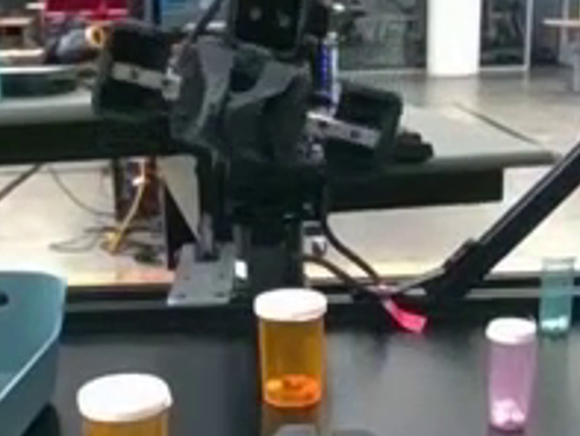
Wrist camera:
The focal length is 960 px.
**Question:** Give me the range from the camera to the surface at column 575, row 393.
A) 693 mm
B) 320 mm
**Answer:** A

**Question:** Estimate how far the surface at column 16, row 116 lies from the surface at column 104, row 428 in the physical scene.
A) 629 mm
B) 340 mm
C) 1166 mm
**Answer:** A

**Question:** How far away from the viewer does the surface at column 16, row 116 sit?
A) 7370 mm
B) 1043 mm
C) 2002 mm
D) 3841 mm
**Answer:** B

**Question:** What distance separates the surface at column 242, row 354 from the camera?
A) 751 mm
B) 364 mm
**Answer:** A

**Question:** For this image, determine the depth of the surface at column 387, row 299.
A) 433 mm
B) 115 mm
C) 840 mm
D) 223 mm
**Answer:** C

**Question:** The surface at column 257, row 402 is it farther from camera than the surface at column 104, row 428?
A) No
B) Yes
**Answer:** B

